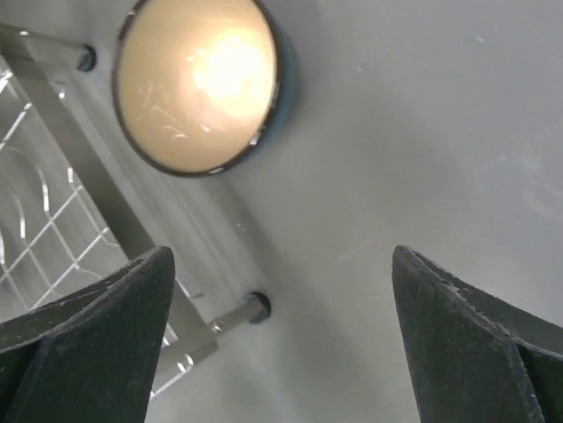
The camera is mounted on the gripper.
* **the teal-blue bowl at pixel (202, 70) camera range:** 31 centimetres
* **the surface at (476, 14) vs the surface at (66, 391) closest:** The surface at (66, 391)
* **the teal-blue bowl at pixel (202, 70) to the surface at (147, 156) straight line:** 7 centimetres
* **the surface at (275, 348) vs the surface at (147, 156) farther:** The surface at (275, 348)
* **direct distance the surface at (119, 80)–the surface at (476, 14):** 23 centimetres
